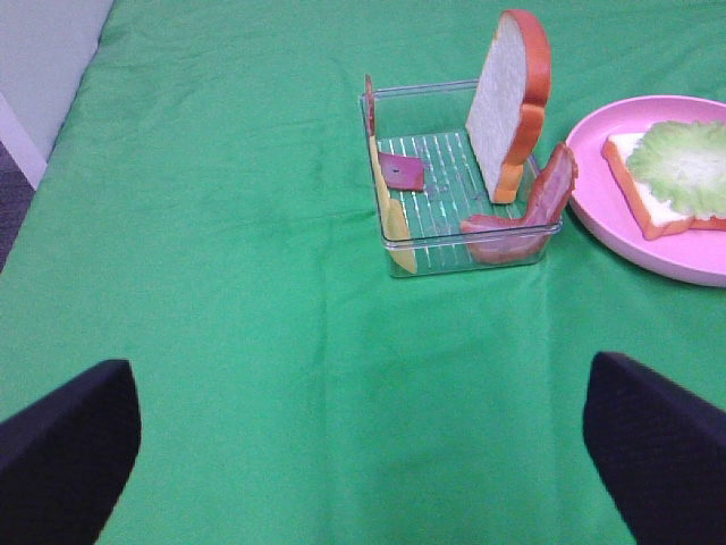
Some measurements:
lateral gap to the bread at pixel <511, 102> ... right by 12.1 cm
